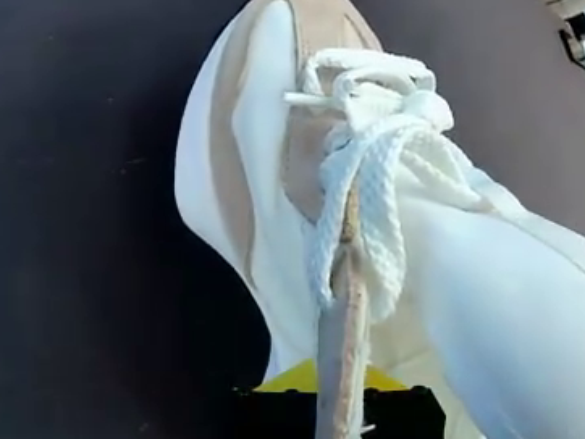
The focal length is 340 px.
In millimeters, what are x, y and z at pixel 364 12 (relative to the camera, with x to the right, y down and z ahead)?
(58, -183, 256)

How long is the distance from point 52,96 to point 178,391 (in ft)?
0.636

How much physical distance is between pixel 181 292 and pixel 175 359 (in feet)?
0.130

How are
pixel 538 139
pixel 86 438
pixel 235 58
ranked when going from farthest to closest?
pixel 538 139 > pixel 86 438 > pixel 235 58

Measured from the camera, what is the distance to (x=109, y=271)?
0.562ft

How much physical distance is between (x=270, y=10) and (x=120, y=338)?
0.587ft

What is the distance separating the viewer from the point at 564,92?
1.386 ft

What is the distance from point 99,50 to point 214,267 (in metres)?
0.158

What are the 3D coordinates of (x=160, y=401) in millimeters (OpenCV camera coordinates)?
(-81, 106, 172)

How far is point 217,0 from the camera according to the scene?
0.681 ft

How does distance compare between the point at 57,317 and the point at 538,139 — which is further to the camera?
the point at 538,139

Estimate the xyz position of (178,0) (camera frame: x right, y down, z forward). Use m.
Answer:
(-0.085, -0.153, 0.197)

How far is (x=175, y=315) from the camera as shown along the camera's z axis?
183mm

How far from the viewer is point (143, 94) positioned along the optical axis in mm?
186

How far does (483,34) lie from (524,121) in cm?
12.3

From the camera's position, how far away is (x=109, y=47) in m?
0.178

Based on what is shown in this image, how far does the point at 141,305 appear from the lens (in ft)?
0.578

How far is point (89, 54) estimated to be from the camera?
6.79 inches

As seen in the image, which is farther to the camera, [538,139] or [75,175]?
[538,139]

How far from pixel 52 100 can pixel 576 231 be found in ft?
2.035

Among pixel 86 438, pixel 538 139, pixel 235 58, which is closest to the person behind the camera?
pixel 235 58

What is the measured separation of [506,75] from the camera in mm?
338

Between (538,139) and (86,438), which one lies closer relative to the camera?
(86,438)
